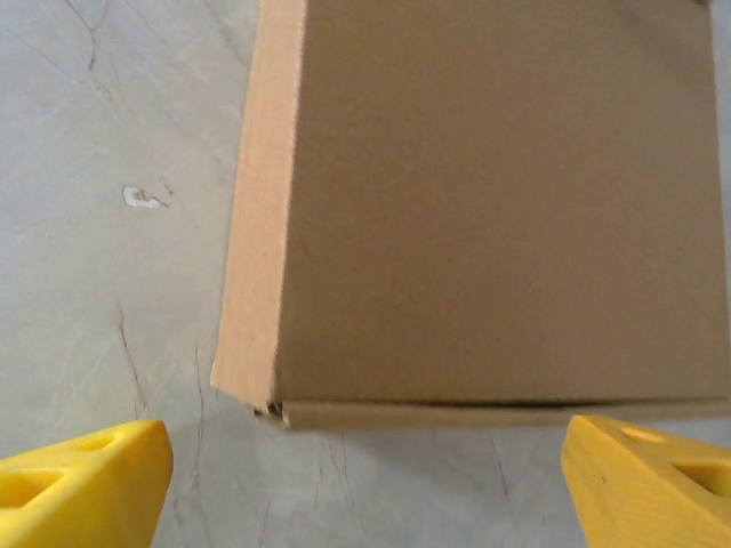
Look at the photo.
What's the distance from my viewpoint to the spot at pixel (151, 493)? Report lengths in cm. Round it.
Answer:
Estimated at 9 cm.
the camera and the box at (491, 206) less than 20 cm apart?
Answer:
yes
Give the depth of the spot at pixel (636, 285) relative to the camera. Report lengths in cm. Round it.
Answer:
I'd estimate 13 cm.
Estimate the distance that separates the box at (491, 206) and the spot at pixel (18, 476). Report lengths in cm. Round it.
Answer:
It comes to 11 cm.
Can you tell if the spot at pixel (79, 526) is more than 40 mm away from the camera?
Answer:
yes
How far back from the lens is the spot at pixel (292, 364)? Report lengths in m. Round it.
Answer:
I'd say 0.09 m.
